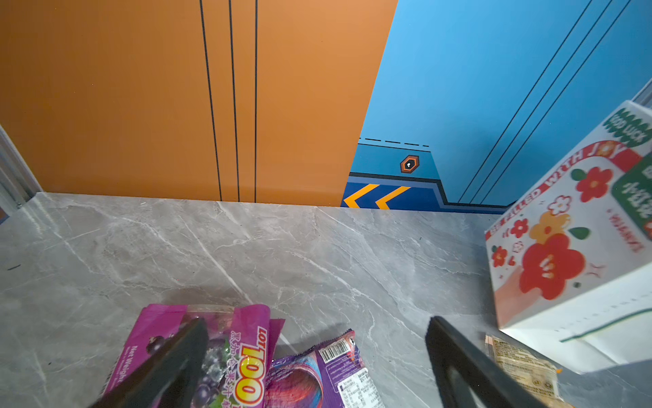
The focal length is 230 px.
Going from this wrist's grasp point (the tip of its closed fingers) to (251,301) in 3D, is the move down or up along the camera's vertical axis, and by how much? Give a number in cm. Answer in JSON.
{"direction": "down", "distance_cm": 8.9}

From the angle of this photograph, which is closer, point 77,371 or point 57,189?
point 77,371

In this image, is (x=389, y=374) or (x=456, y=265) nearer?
(x=389, y=374)

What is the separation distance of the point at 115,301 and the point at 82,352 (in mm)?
59

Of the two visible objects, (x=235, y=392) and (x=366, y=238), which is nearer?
(x=235, y=392)

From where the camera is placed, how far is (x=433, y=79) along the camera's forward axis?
414mm

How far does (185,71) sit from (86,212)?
293 mm

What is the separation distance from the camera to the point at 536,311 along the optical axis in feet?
0.962

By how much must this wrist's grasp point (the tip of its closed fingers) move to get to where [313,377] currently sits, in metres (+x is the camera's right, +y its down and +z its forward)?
(-0.004, 0.131, 0.158)

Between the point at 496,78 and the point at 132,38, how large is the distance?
1.993 feet

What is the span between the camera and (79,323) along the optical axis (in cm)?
28.1

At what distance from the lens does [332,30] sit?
349 mm

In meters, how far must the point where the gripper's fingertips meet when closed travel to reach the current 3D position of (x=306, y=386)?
0.204

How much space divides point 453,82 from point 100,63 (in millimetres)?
577

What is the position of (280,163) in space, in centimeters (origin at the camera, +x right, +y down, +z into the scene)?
(-7.8, -7.1, 47.3)

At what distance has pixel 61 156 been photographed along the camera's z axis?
406 millimetres

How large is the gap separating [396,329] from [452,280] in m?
0.167

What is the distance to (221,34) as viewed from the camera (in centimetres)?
33.5

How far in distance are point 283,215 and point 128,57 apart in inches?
13.33

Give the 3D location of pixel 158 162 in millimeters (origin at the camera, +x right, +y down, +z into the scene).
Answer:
(-305, -68, 437)

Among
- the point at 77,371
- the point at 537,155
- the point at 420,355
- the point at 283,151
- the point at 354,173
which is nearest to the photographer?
the point at 77,371

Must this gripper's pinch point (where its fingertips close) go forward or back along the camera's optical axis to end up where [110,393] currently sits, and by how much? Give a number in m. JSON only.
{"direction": "back", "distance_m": 0.036}

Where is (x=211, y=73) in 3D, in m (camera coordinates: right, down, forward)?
(-0.170, -0.187, 0.363)

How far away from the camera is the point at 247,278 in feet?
1.192

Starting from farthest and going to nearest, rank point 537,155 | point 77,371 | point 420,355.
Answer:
1. point 537,155
2. point 420,355
3. point 77,371

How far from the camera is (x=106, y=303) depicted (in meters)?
0.302

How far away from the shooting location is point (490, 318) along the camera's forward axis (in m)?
0.387
